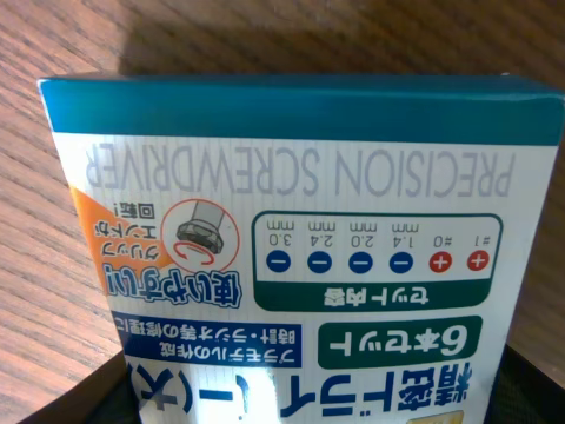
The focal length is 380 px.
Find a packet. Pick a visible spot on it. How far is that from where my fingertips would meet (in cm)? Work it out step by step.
Where the fingertips would meet: pixel (329, 347), depth ≈ 9.5 cm
Packet: pixel (311, 206), depth ≈ 5.6 cm
Ahead = object depth - fingertip depth = 5.6 - 9.5 = -3.9 cm
Right of the fingertips ≈ -0.2 cm
Down from the fingertips ≈ -3.5 cm
Total distance = sqrt(ahead^2 + right^2 + down^2) = sqrt((-3.9)^2 + (-0.2)^2 + (-3.5)^2) = 5.2 cm
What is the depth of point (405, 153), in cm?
5.3
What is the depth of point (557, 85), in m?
0.07
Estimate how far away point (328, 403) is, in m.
0.07
